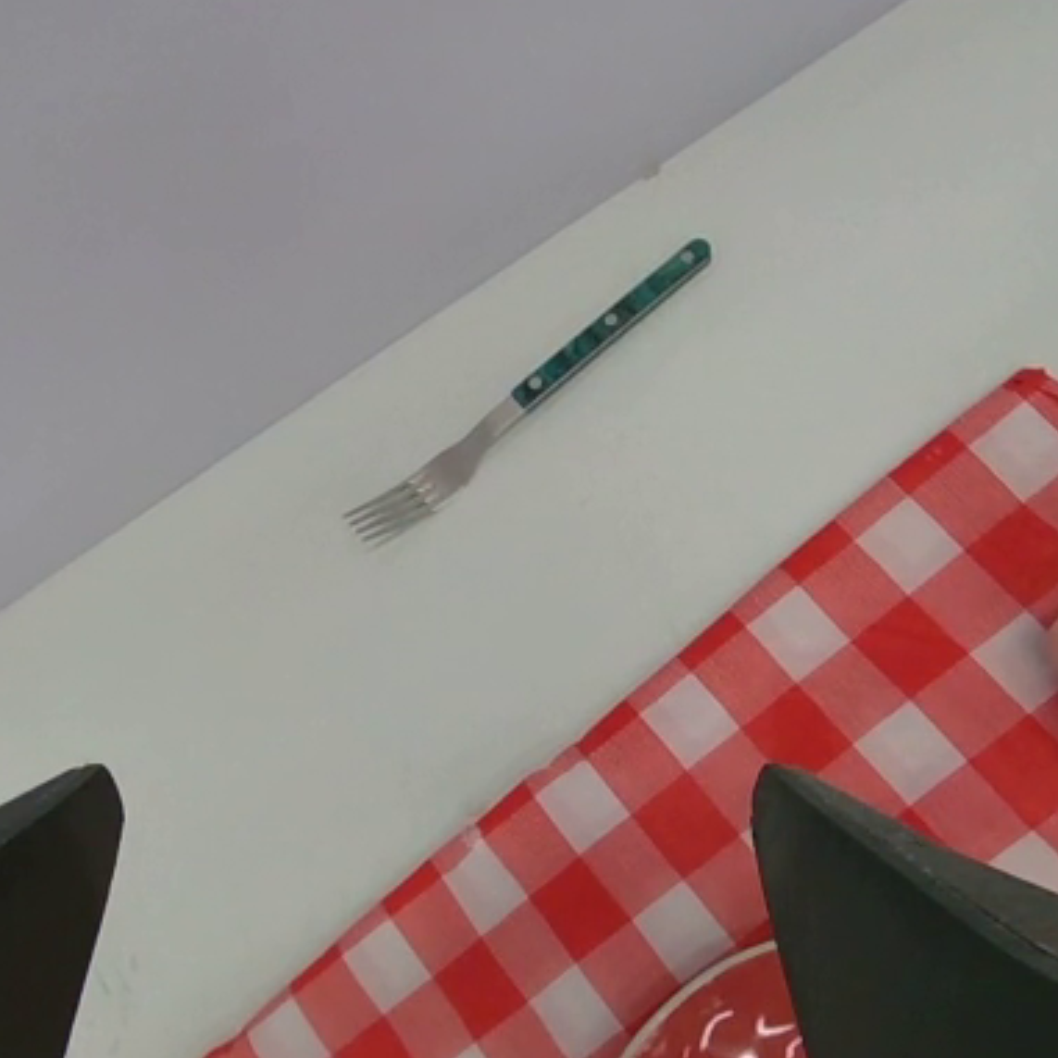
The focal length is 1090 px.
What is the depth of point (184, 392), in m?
0.54
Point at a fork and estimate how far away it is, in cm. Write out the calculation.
Pixel: (401, 506)
Opposite edges: (362, 535), (710, 259)
Span in the image = √((710 - 362)² + (535 - 259)²) = 444 px
Actual span ≈ 21.4 cm
Depth = focal length × actual span / span in the image = 1090 × 21.4 / 444 = 52.5 cm
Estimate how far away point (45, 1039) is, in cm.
12.4
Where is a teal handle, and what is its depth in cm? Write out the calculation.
Pixel: (692, 259)
Opposite edges: (517, 403), (709, 244)
Span in the image = √((709 - 517)² + (403 - 244)²) = 249 px
Actual span ≈ 11.8 cm
Depth = focal length × actual span / span in the image = 1090 × 11.8 / 249 = 51.7 cm
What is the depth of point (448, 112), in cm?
46.2
